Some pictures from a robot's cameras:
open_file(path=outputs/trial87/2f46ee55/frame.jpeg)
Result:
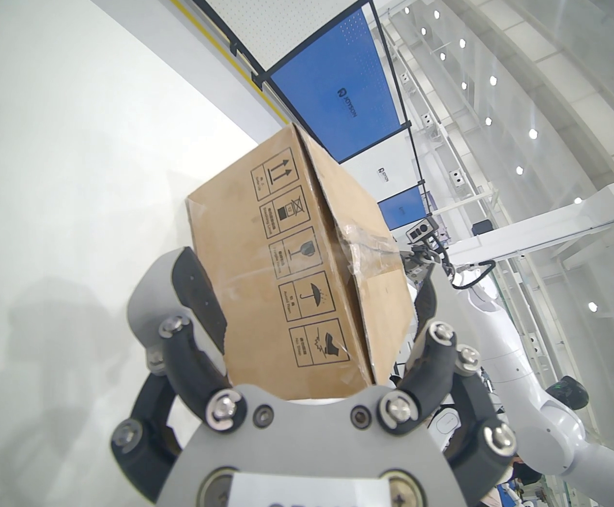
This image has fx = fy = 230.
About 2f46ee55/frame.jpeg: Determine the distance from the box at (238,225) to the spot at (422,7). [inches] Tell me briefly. Just about 331.6in.
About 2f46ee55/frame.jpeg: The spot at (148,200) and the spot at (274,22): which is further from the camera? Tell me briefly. Farther: the spot at (274,22)
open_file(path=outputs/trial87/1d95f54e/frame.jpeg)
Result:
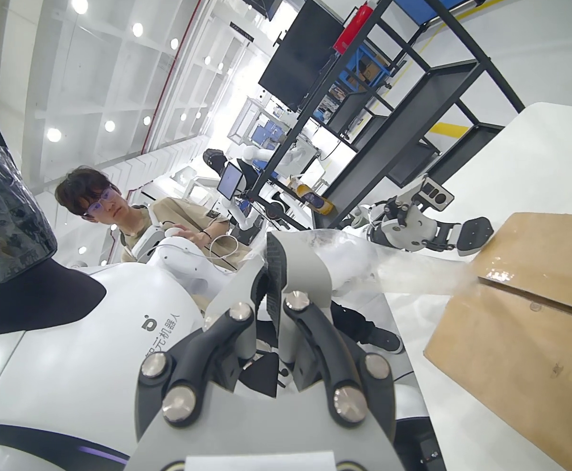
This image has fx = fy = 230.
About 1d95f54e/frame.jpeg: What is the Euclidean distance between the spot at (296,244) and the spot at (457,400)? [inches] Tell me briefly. 18.5in
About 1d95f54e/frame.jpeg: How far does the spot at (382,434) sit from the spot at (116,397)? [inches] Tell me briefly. approx 12.2in
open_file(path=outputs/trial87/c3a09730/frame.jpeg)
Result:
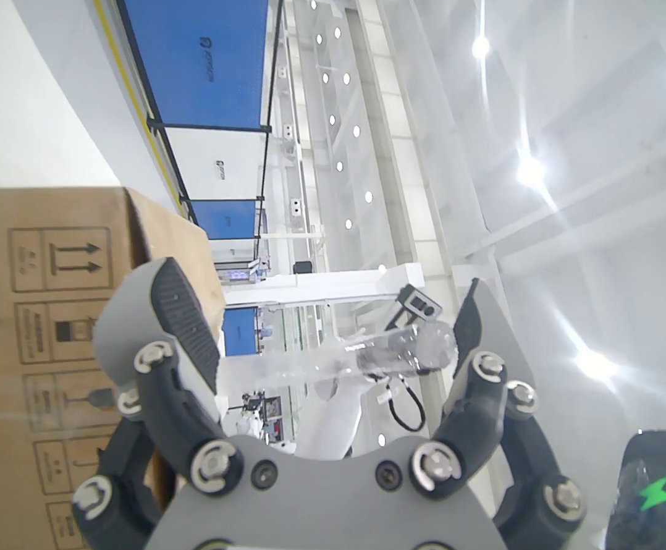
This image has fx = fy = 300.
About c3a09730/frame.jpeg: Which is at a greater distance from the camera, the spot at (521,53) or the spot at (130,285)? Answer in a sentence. The spot at (521,53), it's more distant.
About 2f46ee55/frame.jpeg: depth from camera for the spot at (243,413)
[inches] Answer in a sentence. The spot at (243,413) sits about 2.4in away.
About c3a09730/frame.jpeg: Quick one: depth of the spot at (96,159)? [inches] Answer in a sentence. I'd say 16.9in.
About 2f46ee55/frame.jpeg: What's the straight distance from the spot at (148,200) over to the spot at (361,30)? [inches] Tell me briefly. About 96.2in.
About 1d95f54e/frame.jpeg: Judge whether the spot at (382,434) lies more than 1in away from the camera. yes
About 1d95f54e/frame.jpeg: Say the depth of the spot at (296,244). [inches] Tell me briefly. Roughly 4.4in.
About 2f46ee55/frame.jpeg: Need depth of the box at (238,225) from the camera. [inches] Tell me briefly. 9.3in, roughly.
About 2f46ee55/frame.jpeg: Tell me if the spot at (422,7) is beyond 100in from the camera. yes
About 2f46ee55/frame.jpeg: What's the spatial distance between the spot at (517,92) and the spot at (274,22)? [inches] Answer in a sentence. My estimate is 199.6in.
